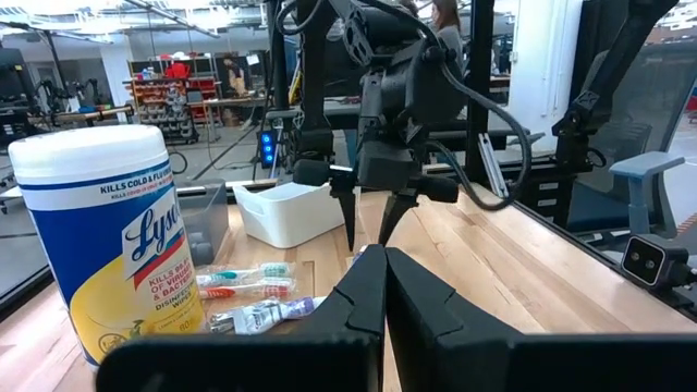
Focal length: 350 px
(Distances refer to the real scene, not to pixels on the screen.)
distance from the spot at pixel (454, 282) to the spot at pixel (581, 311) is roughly 133 mm
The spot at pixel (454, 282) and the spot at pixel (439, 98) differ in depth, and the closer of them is the spot at pixel (439, 98).
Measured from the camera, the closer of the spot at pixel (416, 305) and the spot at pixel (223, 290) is the spot at pixel (416, 305).
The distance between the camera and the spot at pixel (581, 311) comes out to 369 mm.
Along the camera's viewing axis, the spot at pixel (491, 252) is 494 mm out.
